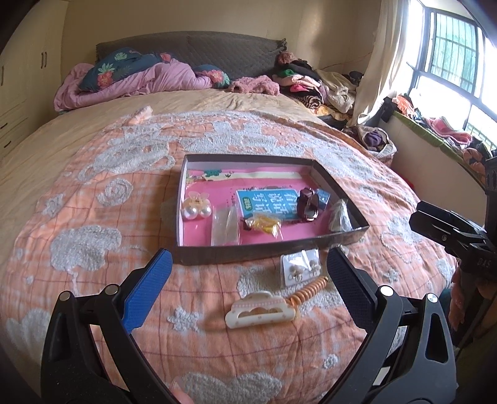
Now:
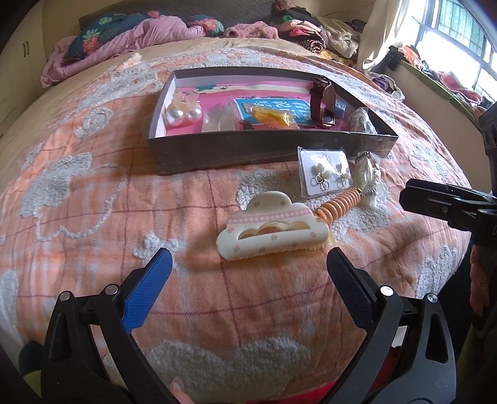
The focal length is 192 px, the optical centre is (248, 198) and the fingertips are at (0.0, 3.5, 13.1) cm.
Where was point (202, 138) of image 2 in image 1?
[215, 249]
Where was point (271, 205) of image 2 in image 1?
[259, 297]
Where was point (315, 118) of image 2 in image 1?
[300, 216]
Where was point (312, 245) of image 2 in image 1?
[284, 321]
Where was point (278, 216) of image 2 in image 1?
[263, 304]
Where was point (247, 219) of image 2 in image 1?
[244, 305]
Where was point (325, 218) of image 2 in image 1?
[295, 302]
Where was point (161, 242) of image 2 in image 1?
[187, 314]
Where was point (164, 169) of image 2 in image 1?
[186, 262]
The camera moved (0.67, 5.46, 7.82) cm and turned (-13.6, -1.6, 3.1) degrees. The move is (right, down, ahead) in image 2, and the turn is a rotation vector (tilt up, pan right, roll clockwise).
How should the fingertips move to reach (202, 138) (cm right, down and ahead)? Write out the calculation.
In image 1: (215, 249)
Lens distortion: too large to triangulate
Estimated depth ≈ 14.2 cm
Right of the camera ≈ -3.6 cm
Down from the camera ≈ -4.7 cm
From the fingertips = (right, down, depth) − fingertips = (-3.6, -4.7, 14.2) − (0.0, 3.5, 13.1) = (-3.6, -8.2, 1.1) cm
Would the fingertips close on that exact spot? no
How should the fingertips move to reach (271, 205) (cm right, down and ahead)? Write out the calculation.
In image 1: (259, 297)
Lens distortion: too large to triangulate
Estimated depth ≈ 12.8 cm
Right of the camera = (x − centre x) × depth / focal length = (271 − 248) × 12.8 / 192 = 1.5 cm
Down from the camera = (y − centre y) × depth / focal length = (205 − 198) × 12.8 / 192 = 0.5 cm
From the fingertips = (right, down, depth) − fingertips = (1.5, 0.5, 12.8) − (0.0, 3.5, 13.1) = (1.5, -3.0, -0.3) cm
Would the fingertips close on that exact spot? no
